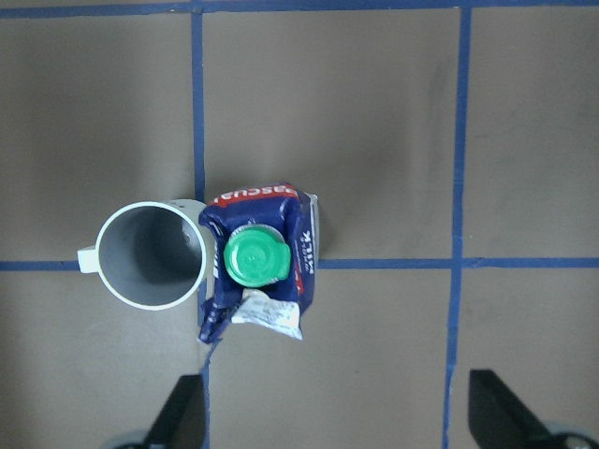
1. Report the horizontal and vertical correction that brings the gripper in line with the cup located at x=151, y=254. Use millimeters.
154 to the left and 1 up
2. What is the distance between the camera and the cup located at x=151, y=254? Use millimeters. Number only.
409
